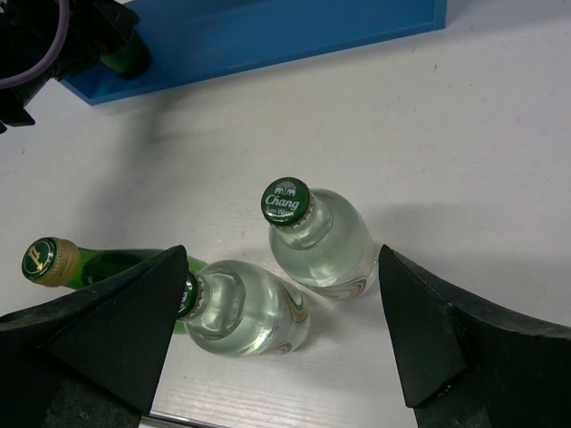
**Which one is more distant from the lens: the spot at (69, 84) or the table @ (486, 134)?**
spot at (69, 84)

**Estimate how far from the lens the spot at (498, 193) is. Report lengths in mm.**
306

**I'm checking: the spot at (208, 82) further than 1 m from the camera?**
Nope.

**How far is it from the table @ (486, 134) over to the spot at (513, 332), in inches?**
12.6

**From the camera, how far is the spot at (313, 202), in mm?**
183

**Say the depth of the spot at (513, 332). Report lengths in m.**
0.061

